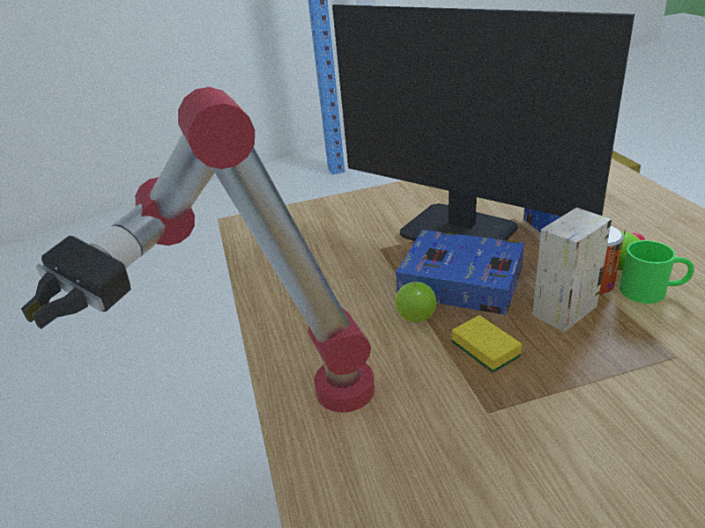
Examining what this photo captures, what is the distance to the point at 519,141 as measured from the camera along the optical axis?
1.095 m

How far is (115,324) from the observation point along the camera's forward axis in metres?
2.321

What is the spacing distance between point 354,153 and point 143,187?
0.658 metres

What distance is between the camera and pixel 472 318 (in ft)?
3.387

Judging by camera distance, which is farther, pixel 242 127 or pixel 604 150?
pixel 604 150

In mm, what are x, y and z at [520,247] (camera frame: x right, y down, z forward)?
(318, -31, 1109)

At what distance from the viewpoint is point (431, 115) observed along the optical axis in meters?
1.185

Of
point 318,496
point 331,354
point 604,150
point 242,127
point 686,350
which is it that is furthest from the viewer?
point 604,150

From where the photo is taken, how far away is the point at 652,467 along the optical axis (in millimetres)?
748

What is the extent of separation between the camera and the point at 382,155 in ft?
4.305

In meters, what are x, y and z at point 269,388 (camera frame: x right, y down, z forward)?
(-0.132, 0.198, 0.930)

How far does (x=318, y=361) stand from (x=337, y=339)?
18.3 cm

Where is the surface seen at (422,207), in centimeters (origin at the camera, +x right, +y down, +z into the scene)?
(16.8, -13.7, 140.5)

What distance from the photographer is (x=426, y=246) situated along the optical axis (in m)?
1.141

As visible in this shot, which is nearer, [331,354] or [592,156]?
[331,354]

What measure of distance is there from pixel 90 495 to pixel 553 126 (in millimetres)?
1538

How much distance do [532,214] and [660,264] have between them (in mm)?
333

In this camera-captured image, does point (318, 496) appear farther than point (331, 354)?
No

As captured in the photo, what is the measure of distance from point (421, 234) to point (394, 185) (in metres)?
0.371

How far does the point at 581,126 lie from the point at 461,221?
34.4cm

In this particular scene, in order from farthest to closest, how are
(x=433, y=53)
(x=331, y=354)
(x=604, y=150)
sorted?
(x=433, y=53), (x=604, y=150), (x=331, y=354)

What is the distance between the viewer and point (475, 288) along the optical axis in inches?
40.37

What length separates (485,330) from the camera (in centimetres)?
95.8
